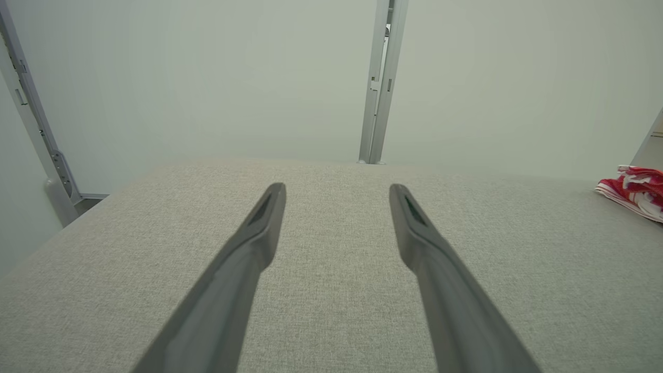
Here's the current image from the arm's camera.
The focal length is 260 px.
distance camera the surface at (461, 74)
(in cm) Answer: 72.9 cm
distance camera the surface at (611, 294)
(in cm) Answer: 26.0 cm
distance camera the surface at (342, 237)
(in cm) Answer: 31.1 cm
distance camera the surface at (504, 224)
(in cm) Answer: 35.3 cm
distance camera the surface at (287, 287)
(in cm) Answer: 25.1 cm
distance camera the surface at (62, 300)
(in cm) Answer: 22.5 cm
